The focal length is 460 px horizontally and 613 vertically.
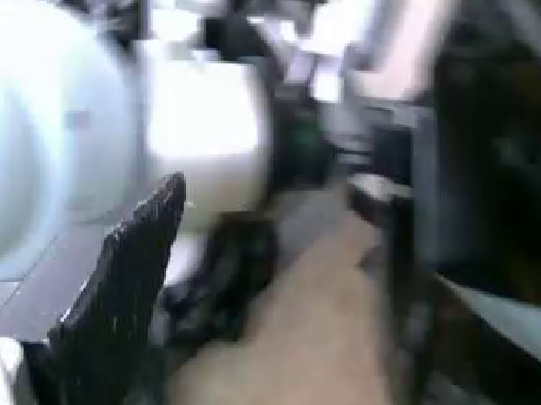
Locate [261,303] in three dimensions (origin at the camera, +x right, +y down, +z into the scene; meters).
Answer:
(-0.013, 0.142, 0.888)

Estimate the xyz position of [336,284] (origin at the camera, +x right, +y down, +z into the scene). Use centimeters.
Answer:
(12.6, 11.6, 87.4)

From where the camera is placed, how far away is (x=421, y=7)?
0.659 metres

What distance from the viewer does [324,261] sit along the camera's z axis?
91.7 centimetres

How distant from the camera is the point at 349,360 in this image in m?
0.768

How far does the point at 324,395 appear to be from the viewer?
2.425 feet

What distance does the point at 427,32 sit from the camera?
0.671 m

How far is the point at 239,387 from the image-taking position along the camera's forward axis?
786 mm

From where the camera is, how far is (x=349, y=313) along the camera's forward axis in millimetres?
826

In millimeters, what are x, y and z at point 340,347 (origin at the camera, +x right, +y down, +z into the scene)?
(121, 185, 787)

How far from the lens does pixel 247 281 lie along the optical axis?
2.762 feet

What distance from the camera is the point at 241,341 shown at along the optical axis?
84.0cm
